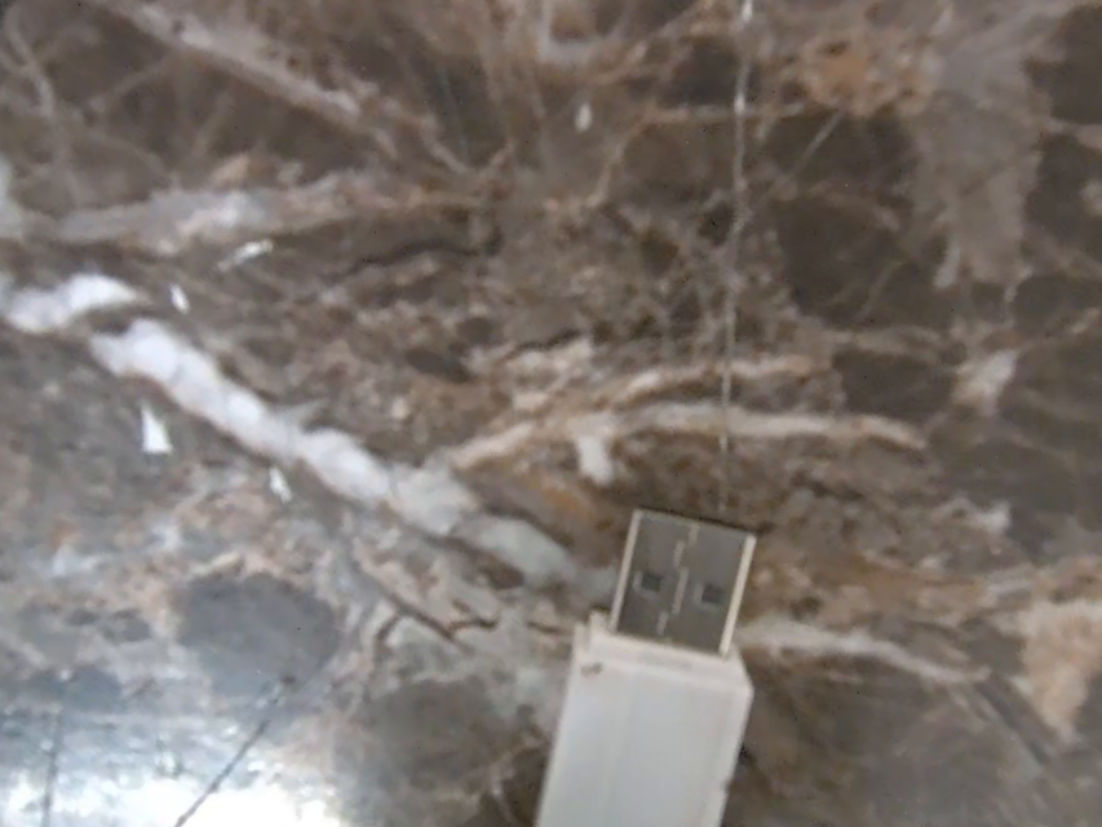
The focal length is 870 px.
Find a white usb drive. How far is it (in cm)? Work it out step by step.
Location: (658, 680)
Endpoints: (549, 757), (724, 795)
Size in the image = sqrt((724 - 549)^2 + (795 - 757)^2) = 179 px
True size: about 1.8 cm
Distance = focal length * true size / size in the image = 870 * 1.8 / 179 = 8.7 cm
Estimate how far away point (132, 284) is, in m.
0.083
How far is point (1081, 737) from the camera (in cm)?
9.5
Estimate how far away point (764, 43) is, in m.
0.080
